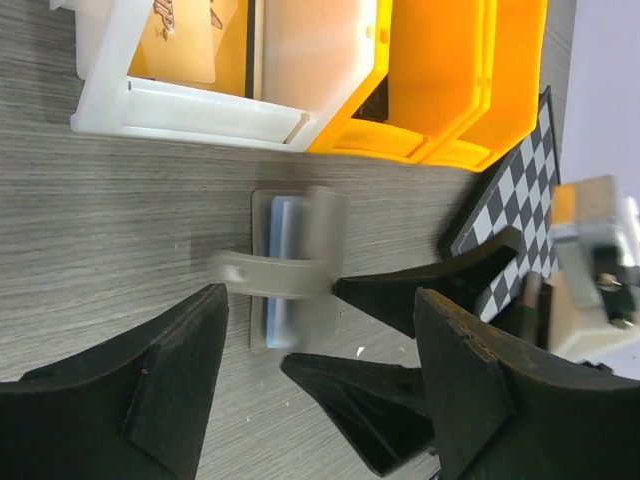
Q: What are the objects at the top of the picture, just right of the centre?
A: Orange plastic bins
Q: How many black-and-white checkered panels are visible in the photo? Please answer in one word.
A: One
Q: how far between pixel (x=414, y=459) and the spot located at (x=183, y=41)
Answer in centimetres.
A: 23.2
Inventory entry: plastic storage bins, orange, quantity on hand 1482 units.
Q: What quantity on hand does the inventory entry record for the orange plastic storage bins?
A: The recorded quantity on hand is 1482 units.
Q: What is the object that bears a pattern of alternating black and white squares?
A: A checkered board
